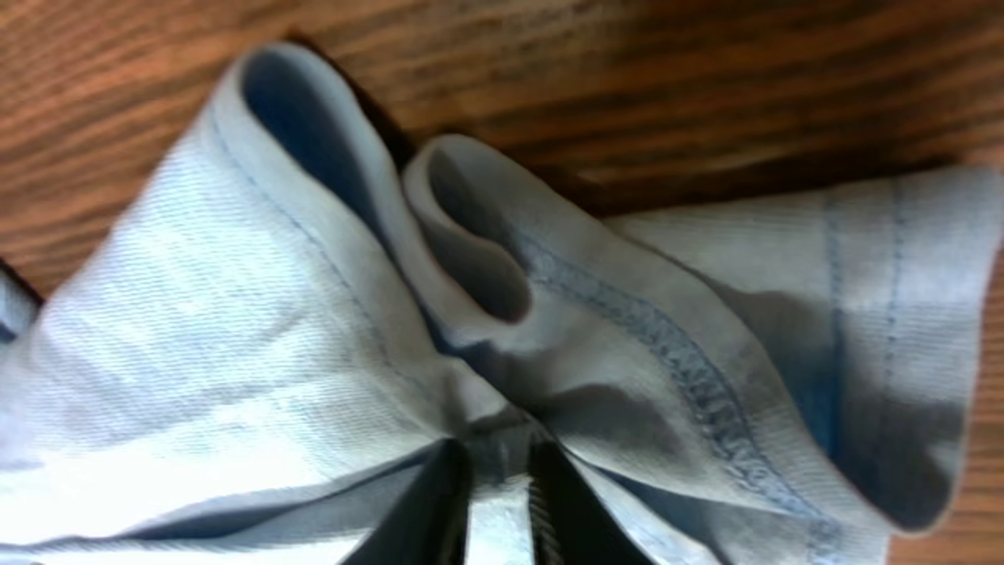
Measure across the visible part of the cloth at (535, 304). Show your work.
Real size ≈ 15.5 cm
Edges: (46, 304), (981, 304)
Size in pixels = 981 - 46 = 935 px
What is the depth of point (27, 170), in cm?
10.0
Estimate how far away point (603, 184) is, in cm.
7.3
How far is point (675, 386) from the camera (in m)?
0.08
